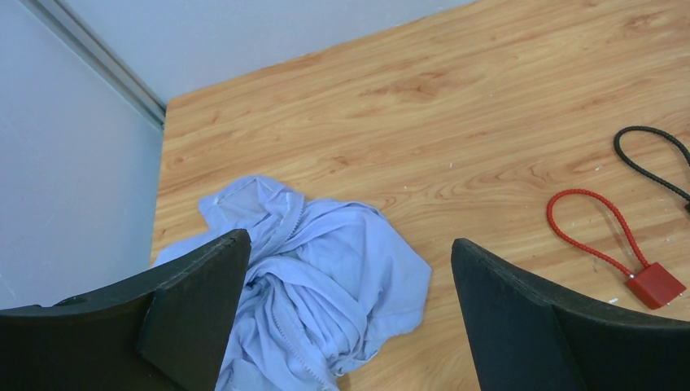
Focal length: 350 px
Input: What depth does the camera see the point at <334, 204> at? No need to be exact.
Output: around 41 centimeters
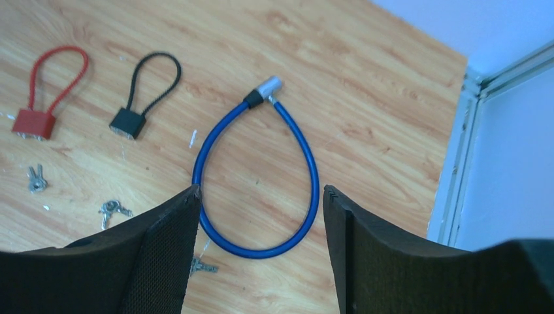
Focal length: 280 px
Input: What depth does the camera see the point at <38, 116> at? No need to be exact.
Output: around 34 centimeters
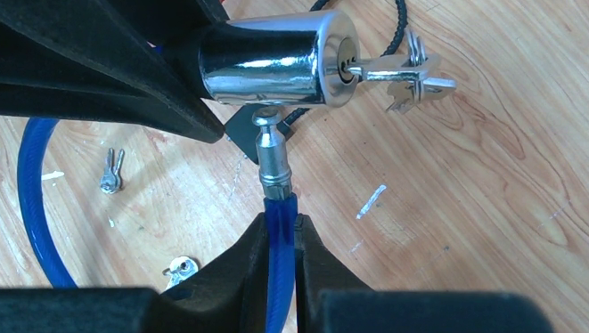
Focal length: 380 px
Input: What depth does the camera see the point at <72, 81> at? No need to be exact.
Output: around 11 centimeters
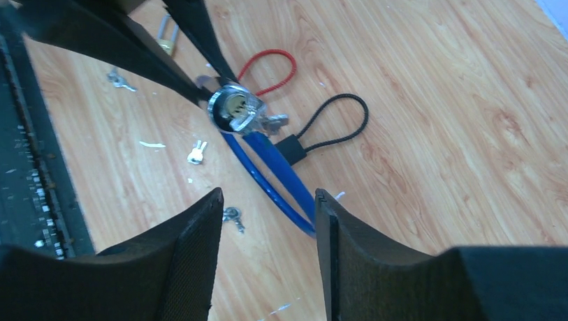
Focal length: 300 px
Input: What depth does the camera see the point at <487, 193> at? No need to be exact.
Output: around 38 centimeters
